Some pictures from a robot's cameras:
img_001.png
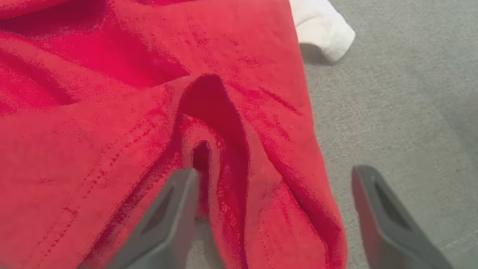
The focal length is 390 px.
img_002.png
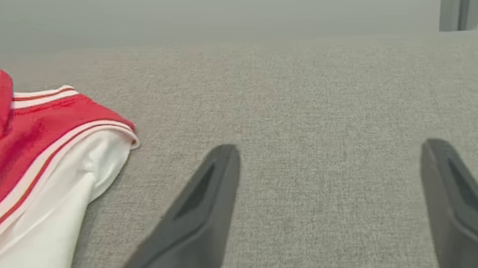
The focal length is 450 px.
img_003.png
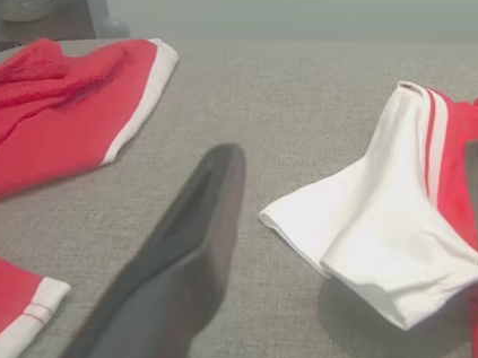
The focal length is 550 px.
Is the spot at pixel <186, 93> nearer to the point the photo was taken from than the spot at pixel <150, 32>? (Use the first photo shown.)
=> Yes
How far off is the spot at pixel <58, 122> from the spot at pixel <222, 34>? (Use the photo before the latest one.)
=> I get 20.6 inches.
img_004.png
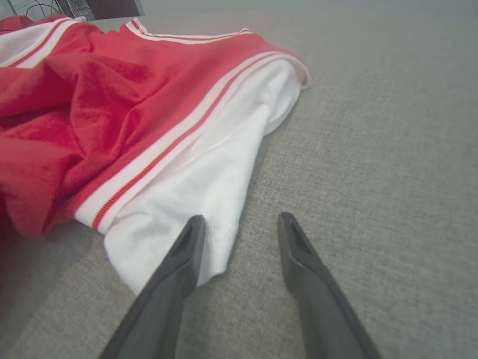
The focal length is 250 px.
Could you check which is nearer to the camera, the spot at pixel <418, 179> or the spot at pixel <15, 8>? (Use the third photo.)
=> The spot at pixel <418, 179> is closer.
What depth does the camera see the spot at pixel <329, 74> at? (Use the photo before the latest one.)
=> Approximately 15.8 inches.
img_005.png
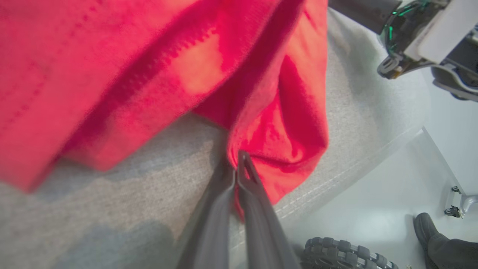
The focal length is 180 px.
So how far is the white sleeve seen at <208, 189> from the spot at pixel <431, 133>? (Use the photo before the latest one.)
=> approx 4.3 inches
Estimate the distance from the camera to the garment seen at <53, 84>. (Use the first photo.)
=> I'd estimate 7.5 inches.
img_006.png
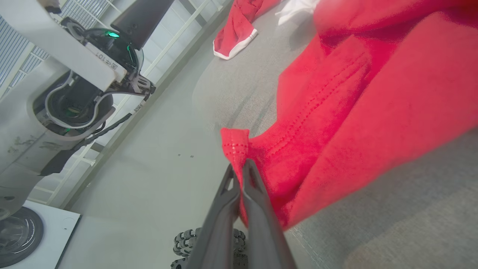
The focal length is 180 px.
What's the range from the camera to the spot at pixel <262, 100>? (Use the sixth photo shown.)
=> About 10.6 inches.
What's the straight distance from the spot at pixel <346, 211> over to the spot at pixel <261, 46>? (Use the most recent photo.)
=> Straight line: 12.8 inches.
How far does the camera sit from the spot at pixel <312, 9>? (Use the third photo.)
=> It's 29.7 inches away.
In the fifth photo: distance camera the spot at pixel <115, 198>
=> Approximately 2.8 inches.
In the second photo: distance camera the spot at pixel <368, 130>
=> It's roughly 11.2 inches from the lens.
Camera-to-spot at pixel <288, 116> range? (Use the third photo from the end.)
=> It's roughly 5.6 inches from the lens.
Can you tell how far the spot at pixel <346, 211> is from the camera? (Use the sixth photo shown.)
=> Roughly 5.5 inches.
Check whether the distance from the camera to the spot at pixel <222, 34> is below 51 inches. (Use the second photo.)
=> Yes
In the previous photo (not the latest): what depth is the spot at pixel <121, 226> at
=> Depth: 2.7 inches.
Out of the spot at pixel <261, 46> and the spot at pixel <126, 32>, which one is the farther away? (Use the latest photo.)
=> It would be the spot at pixel <261, 46>.
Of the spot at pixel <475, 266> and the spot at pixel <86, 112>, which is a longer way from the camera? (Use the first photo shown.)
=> The spot at pixel <475, 266> is the more distant one.
